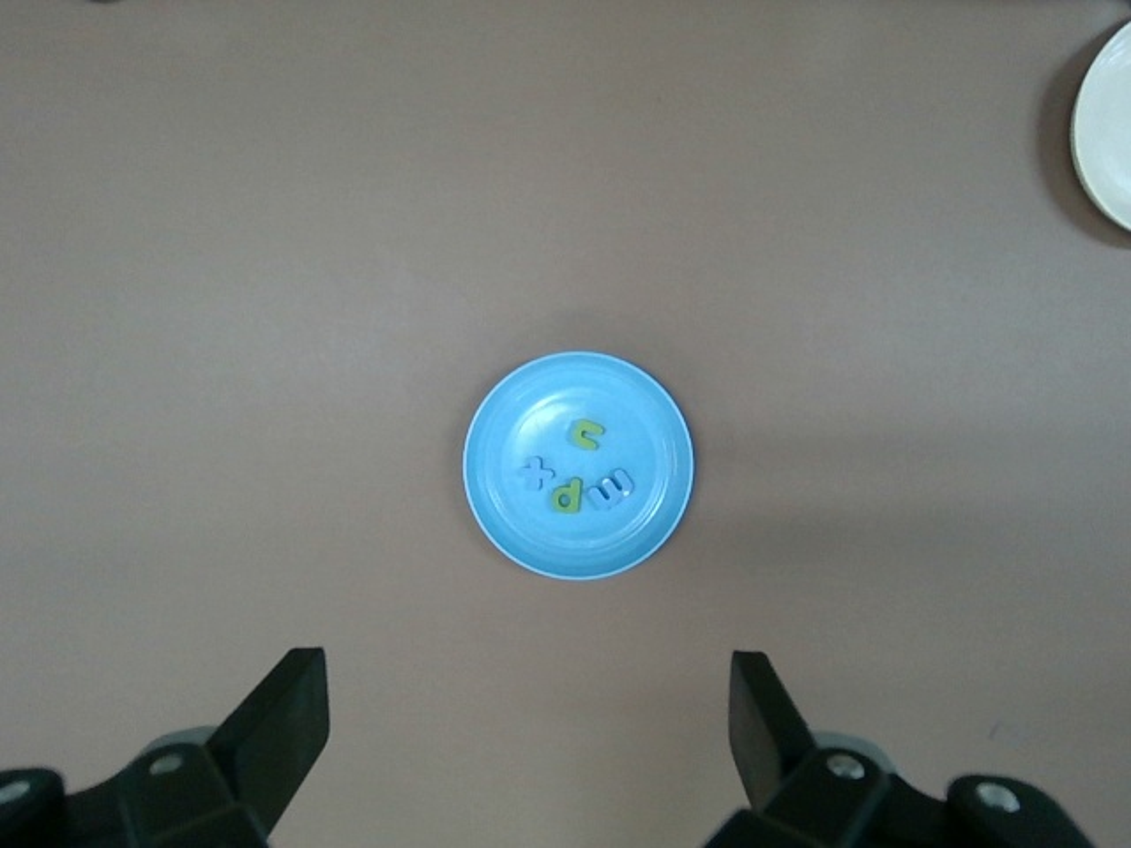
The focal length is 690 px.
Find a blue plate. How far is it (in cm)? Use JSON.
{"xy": [527, 412], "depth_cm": 61.1}
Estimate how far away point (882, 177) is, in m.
0.60
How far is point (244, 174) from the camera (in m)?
0.60
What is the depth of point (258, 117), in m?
0.60
